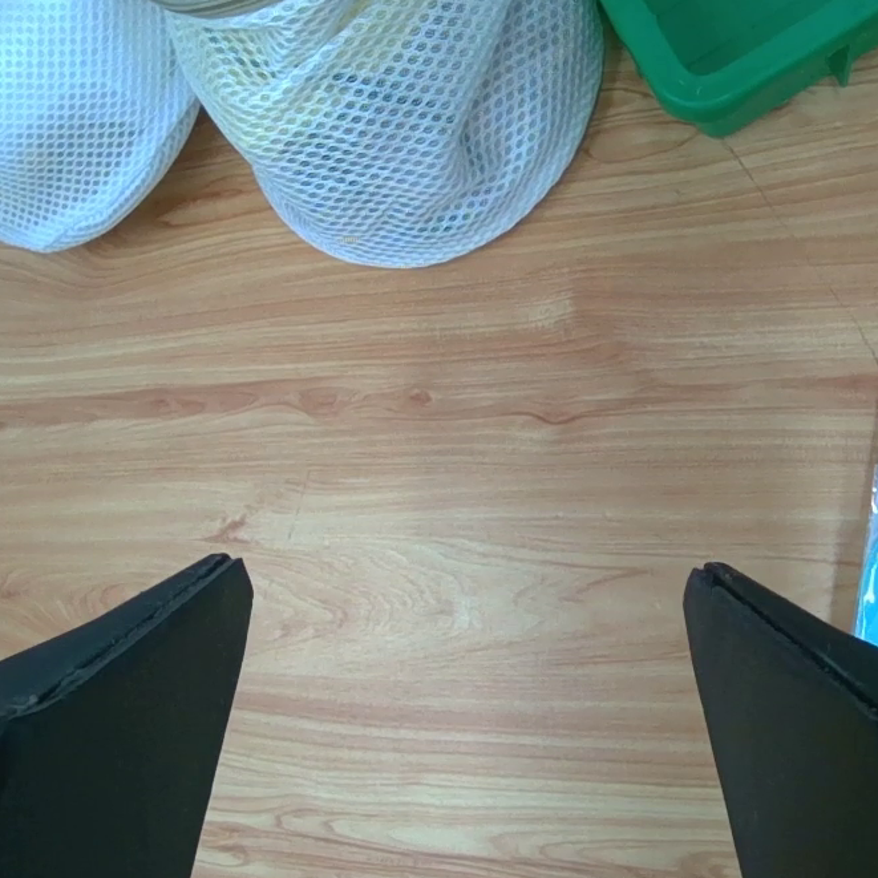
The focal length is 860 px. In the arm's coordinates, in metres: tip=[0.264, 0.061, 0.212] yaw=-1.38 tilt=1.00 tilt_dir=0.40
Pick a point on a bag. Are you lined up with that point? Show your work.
Bag: at (12, 101)
Going straight down, the gripper lands at: (622, 560)
Gap right in the picture ~ -0.229 m
Gap up in the picture ~ 0.185 m
Picture right, in the arm's axes = (cos(yaw), sin(yaw)) = (cos(-1.38), sin(-1.38)) = (0.190, -0.982)
Picture up, in the arm's axes = (-sin(yaw), cos(yaw)) = (0.982, 0.190)
Move = gap right * picture right + gap up * picture up = -0.229 * (0.190, -0.982) + 0.185 * (0.982, 0.190) = (0.138, 0.260) m
Target = tip + move = (0.264, 0.061) + (0.138, 0.260) = (0.402, 0.321) m
Distance to move = sqrt(0.138**2 + 0.260**2) = 0.294 m
Lined up (within 0.02 m)? 0.294 >= 0.02, so no
